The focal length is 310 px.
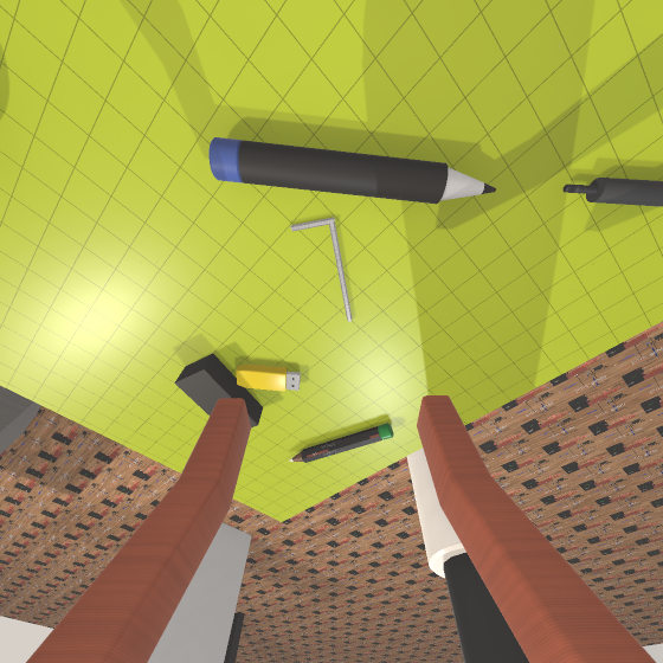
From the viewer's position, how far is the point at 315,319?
18.9 cm

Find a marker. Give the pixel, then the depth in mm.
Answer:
(339,172), 130 mm

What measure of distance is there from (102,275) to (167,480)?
5.355 feet

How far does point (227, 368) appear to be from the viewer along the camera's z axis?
212 mm

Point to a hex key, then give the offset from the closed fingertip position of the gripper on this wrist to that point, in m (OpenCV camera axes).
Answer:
(336, 252), offset (0.002, -0.072, 0.050)

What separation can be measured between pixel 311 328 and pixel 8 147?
0.168 metres

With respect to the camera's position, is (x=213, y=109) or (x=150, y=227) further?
(x=150, y=227)

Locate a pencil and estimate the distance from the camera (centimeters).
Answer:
(345,443), 23.9 centimeters

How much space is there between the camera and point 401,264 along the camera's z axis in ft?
0.552

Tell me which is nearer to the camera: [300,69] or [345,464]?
[300,69]

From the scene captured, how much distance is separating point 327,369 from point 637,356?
4.230ft

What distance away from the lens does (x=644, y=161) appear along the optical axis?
13.9 centimetres

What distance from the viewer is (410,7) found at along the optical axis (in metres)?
0.114

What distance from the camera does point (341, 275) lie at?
17.0 centimetres

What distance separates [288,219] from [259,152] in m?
0.035

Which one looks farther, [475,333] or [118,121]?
[475,333]

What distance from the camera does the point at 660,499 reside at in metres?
1.453

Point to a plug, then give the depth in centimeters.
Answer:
(266, 378), 20.6 centimeters

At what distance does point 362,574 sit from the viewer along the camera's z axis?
2012 millimetres

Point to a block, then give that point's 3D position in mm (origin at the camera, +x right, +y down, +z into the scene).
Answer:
(214, 385), at (-75, 35, 198)

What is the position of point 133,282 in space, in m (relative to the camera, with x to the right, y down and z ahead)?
(-0.115, -0.028, 0.178)

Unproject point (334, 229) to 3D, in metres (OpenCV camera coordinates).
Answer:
(0.002, -0.052, 0.156)
